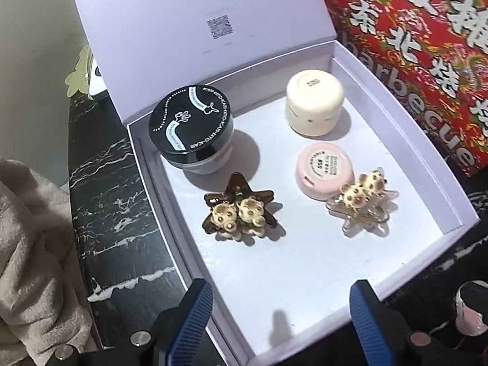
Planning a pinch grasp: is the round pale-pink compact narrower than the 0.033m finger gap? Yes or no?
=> No.
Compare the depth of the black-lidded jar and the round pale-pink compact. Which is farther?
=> The round pale-pink compact.
